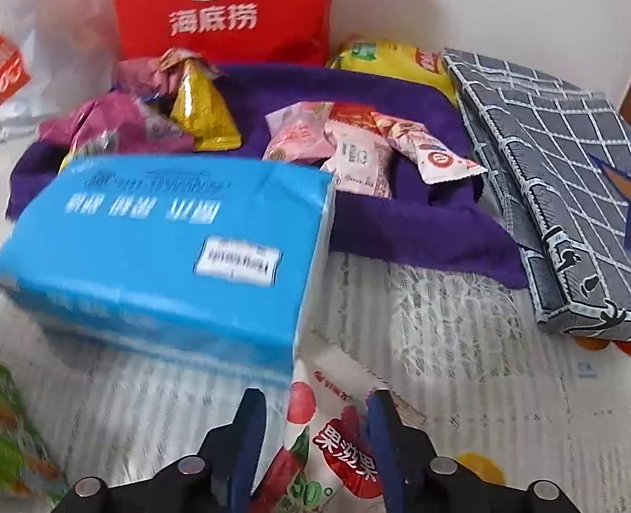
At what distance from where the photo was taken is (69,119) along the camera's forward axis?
195mm

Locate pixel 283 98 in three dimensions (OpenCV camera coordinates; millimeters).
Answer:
(-30, -154, 315)

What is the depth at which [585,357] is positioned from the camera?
15.5 cm

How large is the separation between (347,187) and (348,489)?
0.17 meters

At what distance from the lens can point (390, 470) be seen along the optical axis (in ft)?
0.24

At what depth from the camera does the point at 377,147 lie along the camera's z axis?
232mm

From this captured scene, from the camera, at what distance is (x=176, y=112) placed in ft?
0.81

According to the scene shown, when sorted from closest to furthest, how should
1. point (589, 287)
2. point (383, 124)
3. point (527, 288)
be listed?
1. point (589, 287)
2. point (527, 288)
3. point (383, 124)

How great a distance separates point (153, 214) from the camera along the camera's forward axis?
124 mm

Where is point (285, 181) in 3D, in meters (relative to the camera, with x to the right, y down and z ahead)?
(-0.012, -0.031, 0.140)

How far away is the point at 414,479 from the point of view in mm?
65

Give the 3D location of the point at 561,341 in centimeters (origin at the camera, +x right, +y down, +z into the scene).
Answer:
(14.3, 4.3, 16.2)

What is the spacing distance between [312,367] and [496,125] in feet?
0.71

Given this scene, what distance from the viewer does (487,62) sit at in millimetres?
324

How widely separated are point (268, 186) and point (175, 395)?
0.10m

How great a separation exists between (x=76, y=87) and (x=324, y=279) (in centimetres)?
38.5

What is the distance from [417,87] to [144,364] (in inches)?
12.28

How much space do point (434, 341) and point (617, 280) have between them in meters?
0.13

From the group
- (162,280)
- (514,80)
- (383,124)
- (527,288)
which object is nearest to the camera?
(162,280)

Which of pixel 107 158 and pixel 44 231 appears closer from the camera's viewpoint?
pixel 44 231

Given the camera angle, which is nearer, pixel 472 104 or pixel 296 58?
pixel 472 104

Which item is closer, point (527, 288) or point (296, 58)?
point (527, 288)

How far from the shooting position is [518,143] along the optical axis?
20.3 centimetres
